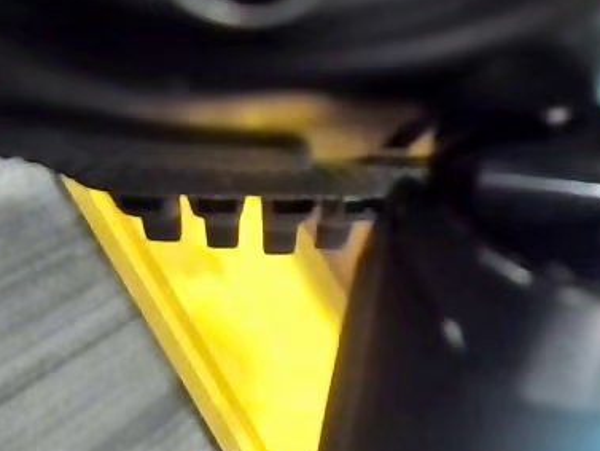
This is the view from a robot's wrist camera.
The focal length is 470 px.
Question: Which is closest to the camera between the surface at 45,429 and the surface at 360,389? Answer in JSON.
Answer: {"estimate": "surface at 360,389"}

Question: Let me know the depth of the surface at 172,408. Give it in m. Answer in JSON.
Answer: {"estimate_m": 0.574}

Question: So how far away from us is the surface at 487,64 in this picture, in m? Answer in JSON.
Answer: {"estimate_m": 0.057}

Question: is the surface at 370,215 behind the surface at 392,337 depth-wise
Answer in JSON.
Answer: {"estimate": true}

Question: how far is the surface at 487,64 from the surface at 45,429 in real life
Give it in m. Answer in JSON.
Answer: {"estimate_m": 0.582}

Question: Camera distance of the surface at 363,137, in m? Answer in JSON.
Answer: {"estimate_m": 0.066}

Question: How far from the surface at 392,337 is the surface at 363,137, in m? Answer in JSON.
Answer: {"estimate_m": 0.027}

